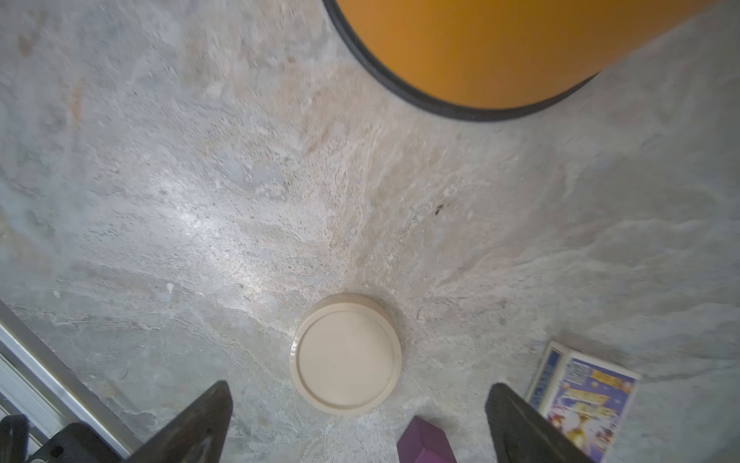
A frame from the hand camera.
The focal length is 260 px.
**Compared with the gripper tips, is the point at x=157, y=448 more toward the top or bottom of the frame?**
bottom

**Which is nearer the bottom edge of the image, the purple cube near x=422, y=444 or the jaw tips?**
the purple cube near x=422, y=444

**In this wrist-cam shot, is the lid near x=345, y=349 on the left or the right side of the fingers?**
left

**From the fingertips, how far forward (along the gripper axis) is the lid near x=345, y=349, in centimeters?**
7.6 centimeters

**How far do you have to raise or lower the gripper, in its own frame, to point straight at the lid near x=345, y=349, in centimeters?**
6.1 centimeters down

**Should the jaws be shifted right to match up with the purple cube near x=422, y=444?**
yep

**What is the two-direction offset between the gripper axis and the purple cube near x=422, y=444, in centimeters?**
4.5 centimeters right; 11.5 centimeters down

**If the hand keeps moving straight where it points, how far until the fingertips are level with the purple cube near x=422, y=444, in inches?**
1.8 inches

